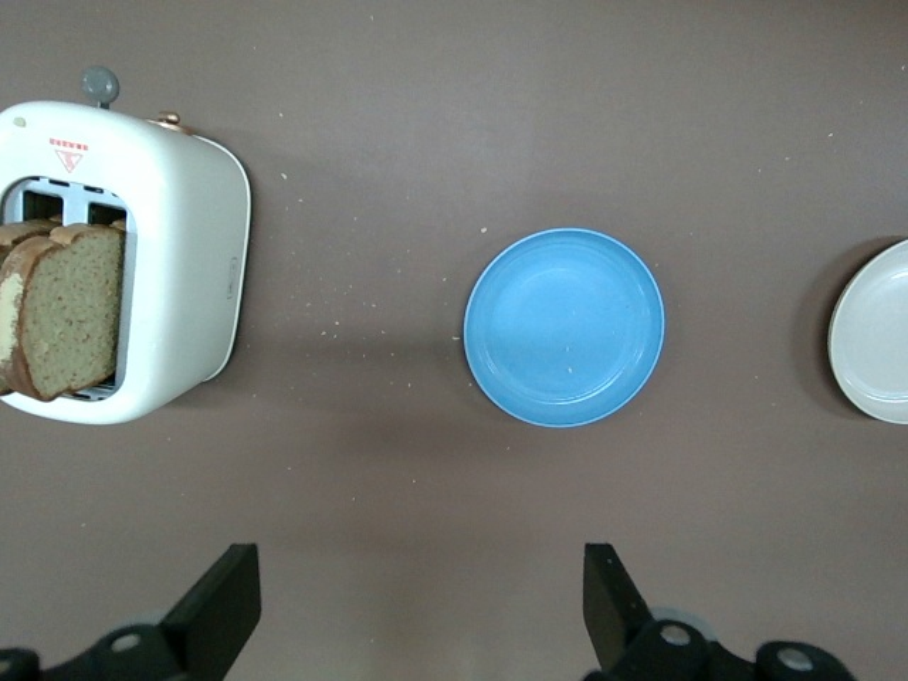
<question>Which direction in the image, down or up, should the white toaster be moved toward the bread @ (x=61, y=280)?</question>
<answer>down</answer>
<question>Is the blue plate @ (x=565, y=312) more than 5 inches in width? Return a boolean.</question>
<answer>true</answer>
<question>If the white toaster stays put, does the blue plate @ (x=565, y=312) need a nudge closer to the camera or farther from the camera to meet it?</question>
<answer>closer</answer>
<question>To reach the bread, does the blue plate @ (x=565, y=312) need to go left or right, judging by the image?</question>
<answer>left</answer>
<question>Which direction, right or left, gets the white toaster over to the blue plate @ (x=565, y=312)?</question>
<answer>right</answer>
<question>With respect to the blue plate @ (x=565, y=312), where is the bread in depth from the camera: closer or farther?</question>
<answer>closer</answer>
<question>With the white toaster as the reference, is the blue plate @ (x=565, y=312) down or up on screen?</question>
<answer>down</answer>
